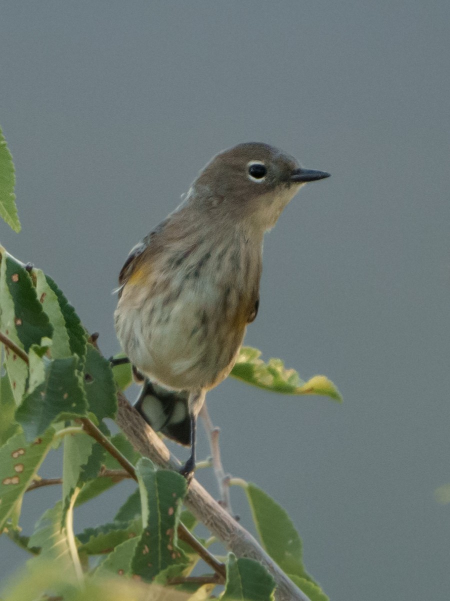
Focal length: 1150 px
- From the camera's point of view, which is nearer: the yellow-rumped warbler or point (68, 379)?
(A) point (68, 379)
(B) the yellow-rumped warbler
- (A)
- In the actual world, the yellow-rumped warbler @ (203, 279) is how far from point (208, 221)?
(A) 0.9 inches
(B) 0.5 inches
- (A)
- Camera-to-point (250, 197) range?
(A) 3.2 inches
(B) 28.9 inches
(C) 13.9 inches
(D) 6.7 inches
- (C)
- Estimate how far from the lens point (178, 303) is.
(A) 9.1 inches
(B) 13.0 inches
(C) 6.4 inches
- (B)
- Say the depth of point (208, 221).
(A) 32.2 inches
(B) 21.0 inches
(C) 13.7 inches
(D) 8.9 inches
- (C)
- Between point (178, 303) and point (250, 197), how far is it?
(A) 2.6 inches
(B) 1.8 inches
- (B)
